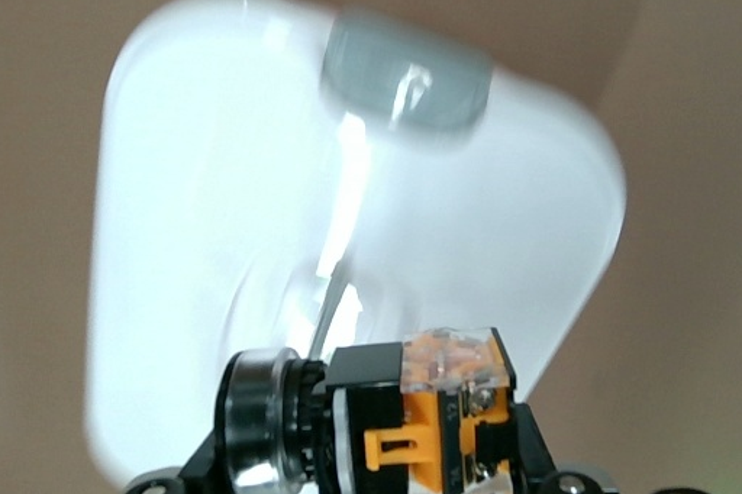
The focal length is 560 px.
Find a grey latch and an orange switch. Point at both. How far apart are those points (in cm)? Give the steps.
Grey latch: at (409, 89), depth ≈ 22.4 cm
Orange switch: at (415, 433), depth ≈ 12.1 cm
Gap across the image ≈ 9.9 cm
Depth gap = 22.4 − 12.1 = 10.3 cm
Total distance = √(gap across the image² + depth gap²) = √(9.9² + 10.3²) = 14.3 cm
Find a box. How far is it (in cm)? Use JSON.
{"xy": [225, 176], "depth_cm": 25.1}
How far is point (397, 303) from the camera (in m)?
0.287
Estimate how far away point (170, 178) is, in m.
0.252
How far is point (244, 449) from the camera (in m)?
0.123
